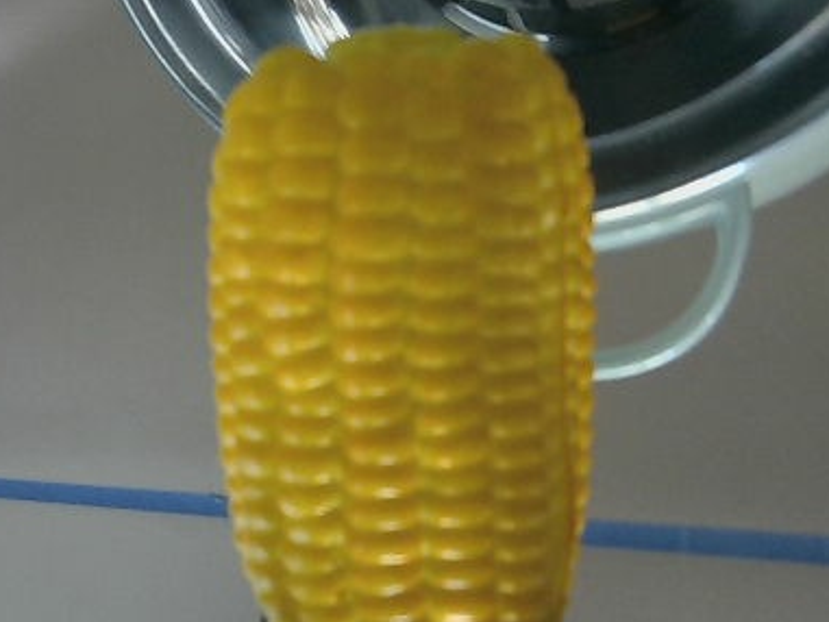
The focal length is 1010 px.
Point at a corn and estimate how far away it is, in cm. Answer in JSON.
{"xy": [403, 285], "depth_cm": 12.1}
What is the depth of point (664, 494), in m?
0.365
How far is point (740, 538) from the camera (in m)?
0.354
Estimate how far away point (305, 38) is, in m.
0.343
